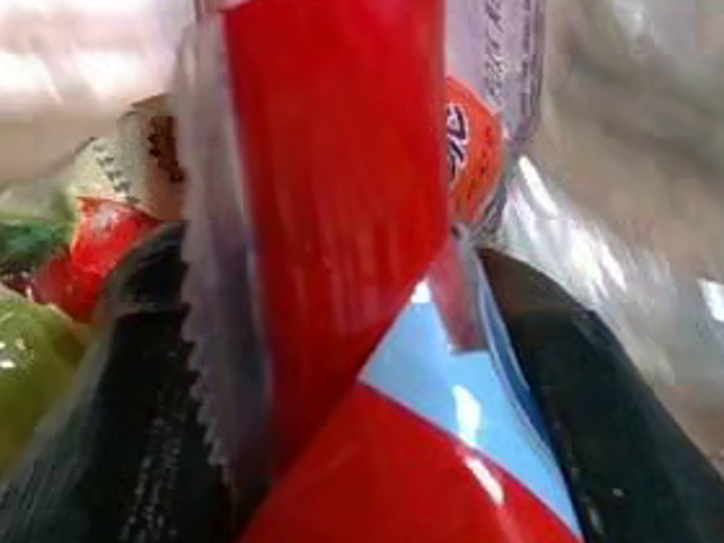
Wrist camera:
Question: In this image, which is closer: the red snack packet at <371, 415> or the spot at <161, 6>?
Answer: the red snack packet at <371, 415>

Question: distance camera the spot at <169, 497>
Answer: ~6.1 cm

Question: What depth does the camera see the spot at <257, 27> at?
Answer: ~6.3 cm

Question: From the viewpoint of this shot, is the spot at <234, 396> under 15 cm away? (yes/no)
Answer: yes

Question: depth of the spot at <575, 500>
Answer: ~6.5 cm

